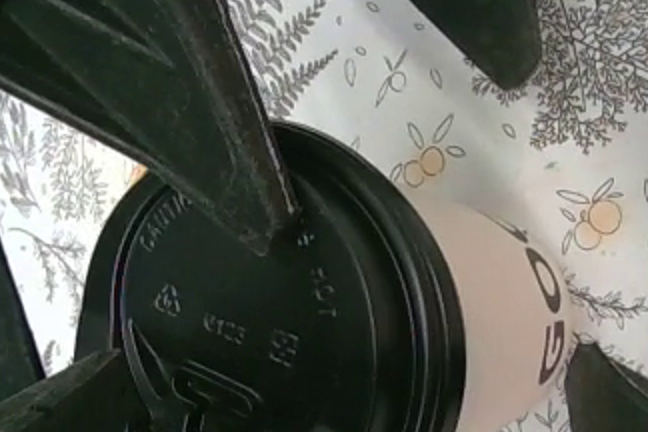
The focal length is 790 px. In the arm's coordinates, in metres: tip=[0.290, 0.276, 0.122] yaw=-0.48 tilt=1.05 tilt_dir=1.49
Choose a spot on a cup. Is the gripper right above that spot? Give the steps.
Cup: at (311, 375)
Where the gripper would land: (347, 369)
Offset right in the image ≈ -0.001 m
Offset up in the image ≈ 0.000 m
Image right, in the arm's axes = (cos(yaw), sin(yaw)) = (cos(-0.48), sin(-0.48)) = (0.887, -0.462)
Image up, in the arm's axes = (-sin(yaw), cos(yaw)) = (0.462, 0.887)
Move = offset right × image right + offset up × image up = -0.001 × (0.887, -0.462) + 0.000 × (0.462, 0.887) = (-0.001, 0.000) m
Goal = tip + move = (0.290, 0.276) + (-0.001, 0.000) = (0.289, 0.276) m
Distance to move = √((-0.001)² + 0.000²) = 0.001 m
Lined up (within 0.02 m)? 0.001 < 0.02, so yes
